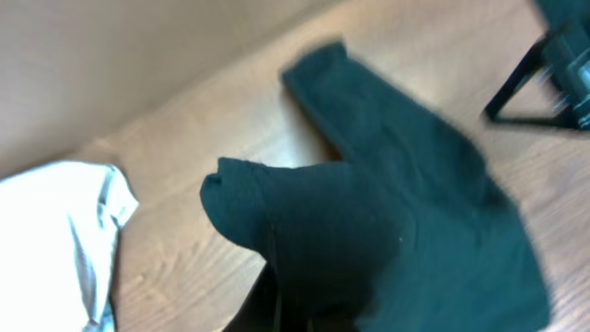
point (556, 52) range from camera ... 18 cm
line length point (286, 146) to point (133, 171) ... 26 cm
range to point (19, 120) ... 40 cm
extra depth of point (133, 171) over point (94, 278) ... 9 cm
point (375, 88) to point (19, 120) dist ... 51 cm
nearer item, point (268, 307) vs point (286, 146) ... point (268, 307)
